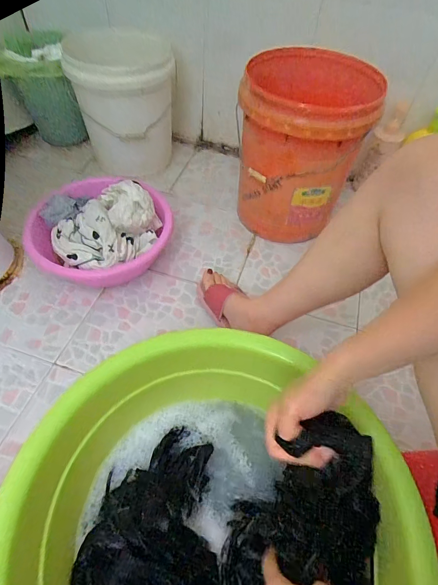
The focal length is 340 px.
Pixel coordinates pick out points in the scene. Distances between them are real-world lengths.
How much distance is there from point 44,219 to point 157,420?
51.1 centimetres

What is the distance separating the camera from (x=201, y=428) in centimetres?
57.5

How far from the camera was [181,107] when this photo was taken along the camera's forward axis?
1.010 m

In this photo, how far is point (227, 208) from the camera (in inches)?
38.04

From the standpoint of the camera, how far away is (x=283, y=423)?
360 millimetres

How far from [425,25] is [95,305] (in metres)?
0.867

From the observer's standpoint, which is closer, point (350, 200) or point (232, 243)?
point (232, 243)

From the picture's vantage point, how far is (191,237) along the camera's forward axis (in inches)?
35.13

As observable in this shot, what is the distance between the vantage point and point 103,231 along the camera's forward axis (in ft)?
2.415

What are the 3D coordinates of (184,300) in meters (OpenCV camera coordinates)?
(-0.079, 0.019, 0.787)

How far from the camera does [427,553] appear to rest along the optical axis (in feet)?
1.337

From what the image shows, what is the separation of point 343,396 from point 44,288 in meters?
0.674

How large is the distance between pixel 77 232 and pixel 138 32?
21.44 inches

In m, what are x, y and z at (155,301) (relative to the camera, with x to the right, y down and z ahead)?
(-0.144, 0.021, 0.777)

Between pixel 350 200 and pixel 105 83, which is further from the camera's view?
pixel 350 200

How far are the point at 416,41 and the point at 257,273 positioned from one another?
57.0cm

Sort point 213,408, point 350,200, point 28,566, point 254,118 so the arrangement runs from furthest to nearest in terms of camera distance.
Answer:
point 350,200, point 254,118, point 213,408, point 28,566

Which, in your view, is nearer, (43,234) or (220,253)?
(43,234)

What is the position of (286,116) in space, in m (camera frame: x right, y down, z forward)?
(0.120, -0.311, 0.605)

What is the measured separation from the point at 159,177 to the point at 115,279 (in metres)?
0.458

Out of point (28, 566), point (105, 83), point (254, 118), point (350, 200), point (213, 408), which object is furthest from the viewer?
point (350, 200)

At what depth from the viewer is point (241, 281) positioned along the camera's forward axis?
0.840 m

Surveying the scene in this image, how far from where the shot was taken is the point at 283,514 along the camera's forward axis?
475 mm
